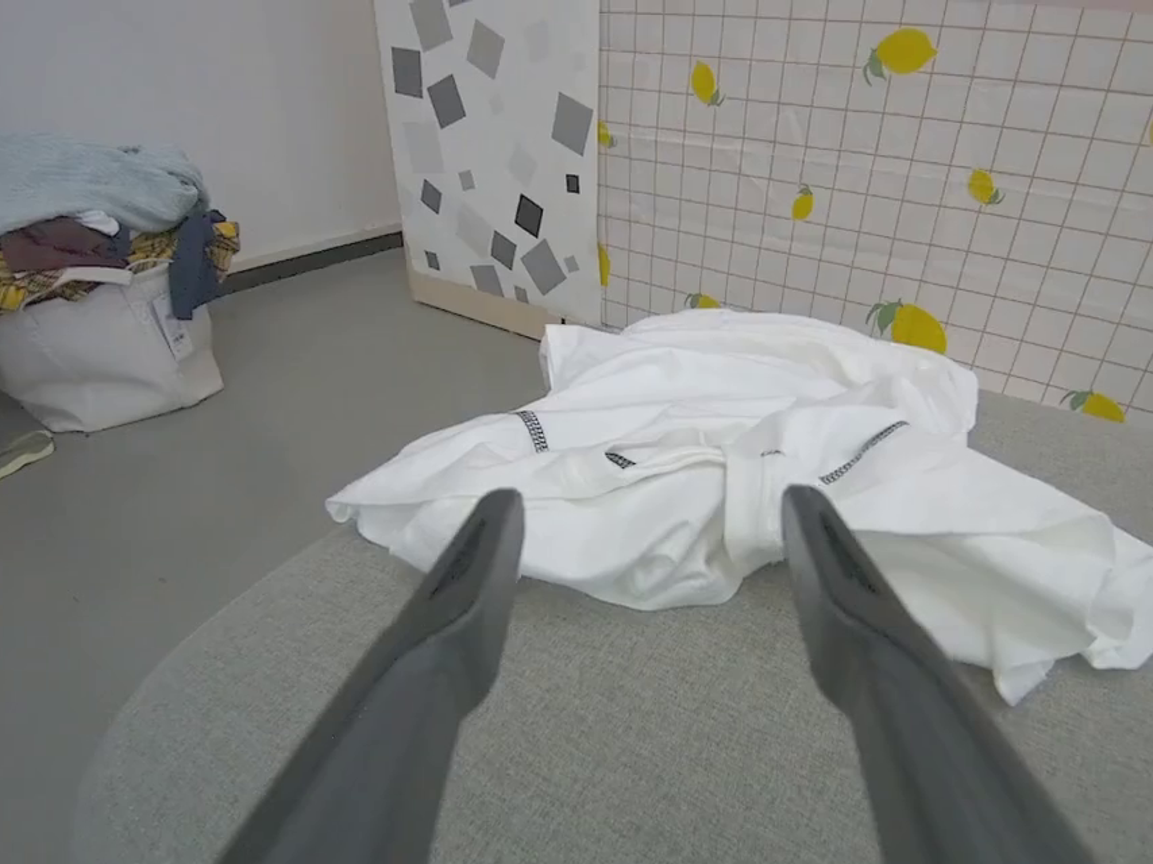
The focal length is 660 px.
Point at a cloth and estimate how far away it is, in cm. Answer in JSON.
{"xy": [961, 537], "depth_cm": 24.0}
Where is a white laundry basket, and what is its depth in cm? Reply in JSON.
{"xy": [92, 359], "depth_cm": 105.4}
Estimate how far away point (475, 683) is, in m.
0.086
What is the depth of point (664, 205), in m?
1.106
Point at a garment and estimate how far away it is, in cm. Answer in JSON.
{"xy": [19, 180], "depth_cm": 94.9}
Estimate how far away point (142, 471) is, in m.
1.032
